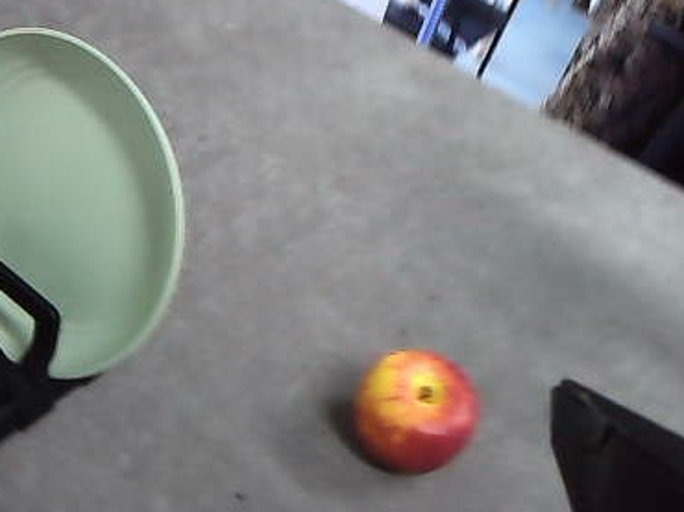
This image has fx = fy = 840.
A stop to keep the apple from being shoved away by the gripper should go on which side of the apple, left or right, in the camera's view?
right
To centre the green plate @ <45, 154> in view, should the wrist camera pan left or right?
left
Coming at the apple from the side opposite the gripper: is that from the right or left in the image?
right
